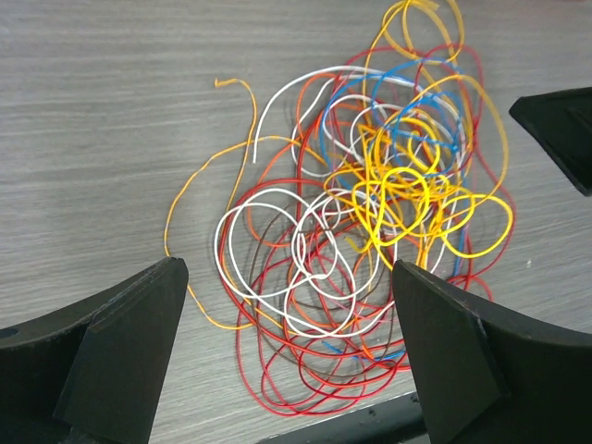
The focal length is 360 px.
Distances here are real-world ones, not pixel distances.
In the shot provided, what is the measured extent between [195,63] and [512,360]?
0.928ft

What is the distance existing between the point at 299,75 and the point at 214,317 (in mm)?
209

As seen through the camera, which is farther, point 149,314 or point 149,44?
point 149,44

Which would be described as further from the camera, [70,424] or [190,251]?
[190,251]

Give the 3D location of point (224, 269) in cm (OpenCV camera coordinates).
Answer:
(-5.6, 3.5, 27.9)

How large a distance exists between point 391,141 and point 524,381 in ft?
0.897

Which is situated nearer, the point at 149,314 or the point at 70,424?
the point at 70,424

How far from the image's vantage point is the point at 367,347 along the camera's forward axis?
12.58 inches

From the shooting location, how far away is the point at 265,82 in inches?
11.59

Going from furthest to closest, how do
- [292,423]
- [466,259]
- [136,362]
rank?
[466,259] > [292,423] > [136,362]

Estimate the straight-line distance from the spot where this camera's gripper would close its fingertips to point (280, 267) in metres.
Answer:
0.147

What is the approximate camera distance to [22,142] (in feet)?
0.795

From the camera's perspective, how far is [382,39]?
1.074 ft

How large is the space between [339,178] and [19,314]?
0.251m

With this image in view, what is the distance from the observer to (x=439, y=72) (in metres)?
0.347

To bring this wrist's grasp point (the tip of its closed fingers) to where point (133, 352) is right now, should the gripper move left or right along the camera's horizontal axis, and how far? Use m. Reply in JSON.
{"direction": "left", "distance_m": 0.042}

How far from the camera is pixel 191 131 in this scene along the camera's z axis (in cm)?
27.6

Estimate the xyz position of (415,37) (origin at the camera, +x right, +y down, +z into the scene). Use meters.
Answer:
(0.112, -0.176, 0.339)

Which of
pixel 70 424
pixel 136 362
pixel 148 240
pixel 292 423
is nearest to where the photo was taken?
pixel 70 424

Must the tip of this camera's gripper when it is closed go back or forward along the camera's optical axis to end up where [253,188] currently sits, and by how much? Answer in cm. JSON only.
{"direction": "forward", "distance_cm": 13.5}

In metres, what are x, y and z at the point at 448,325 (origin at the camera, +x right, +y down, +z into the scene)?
(0.040, 0.027, 0.096)

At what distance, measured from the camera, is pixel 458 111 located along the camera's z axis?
352 mm

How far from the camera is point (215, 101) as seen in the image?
282mm

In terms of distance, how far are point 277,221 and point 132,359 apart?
202mm

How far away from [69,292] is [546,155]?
18.40 inches

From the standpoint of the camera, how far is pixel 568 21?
40.1 centimetres

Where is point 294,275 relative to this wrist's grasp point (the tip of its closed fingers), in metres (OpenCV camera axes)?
(0.002, 0.024, 0.149)
